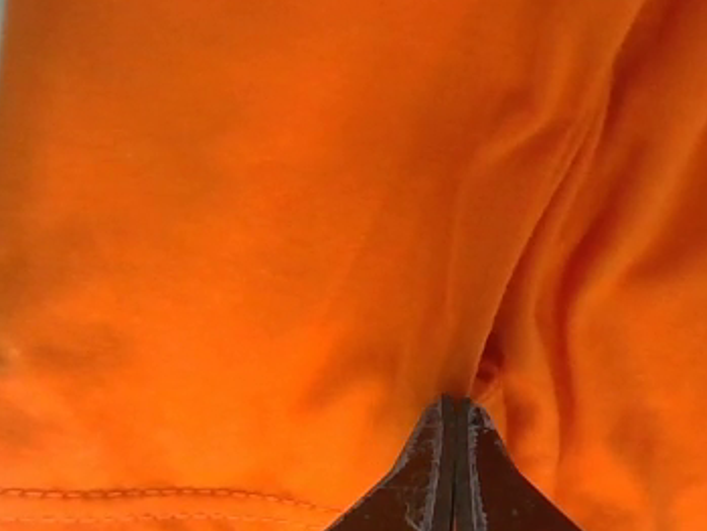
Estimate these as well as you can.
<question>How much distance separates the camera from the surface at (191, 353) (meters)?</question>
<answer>0.171 m, roughly.</answer>
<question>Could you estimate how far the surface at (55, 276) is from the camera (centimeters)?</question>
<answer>That's 16.2 cm.</answer>
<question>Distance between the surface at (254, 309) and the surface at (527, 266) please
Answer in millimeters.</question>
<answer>Around 57 mm.</answer>
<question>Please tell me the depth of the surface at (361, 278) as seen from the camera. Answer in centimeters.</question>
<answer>16.4 cm or so.</answer>
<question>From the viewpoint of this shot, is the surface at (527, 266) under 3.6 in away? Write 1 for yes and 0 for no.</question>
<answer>0</answer>
